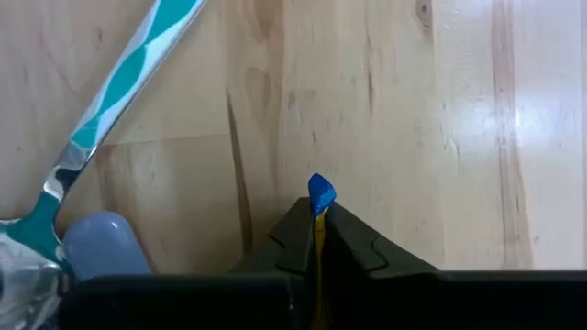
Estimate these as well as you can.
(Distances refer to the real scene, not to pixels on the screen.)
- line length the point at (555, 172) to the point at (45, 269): 21.9 cm
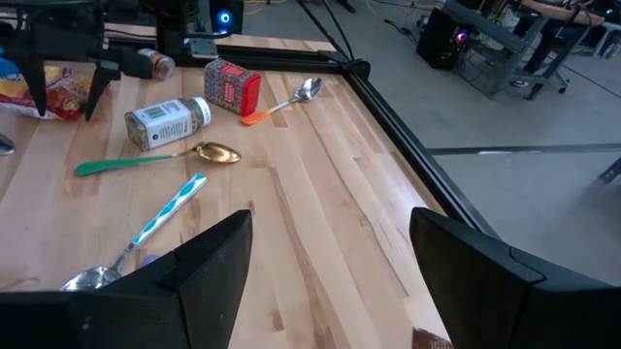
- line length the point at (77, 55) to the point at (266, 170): 25.6 cm
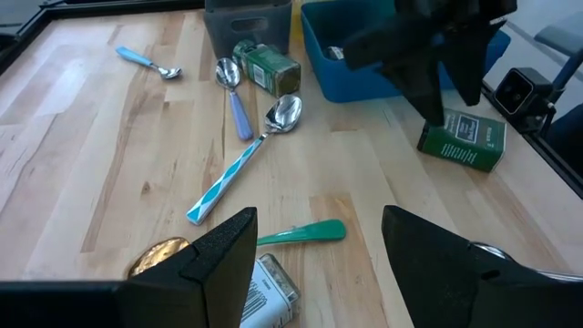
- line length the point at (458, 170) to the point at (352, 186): 12.3 cm
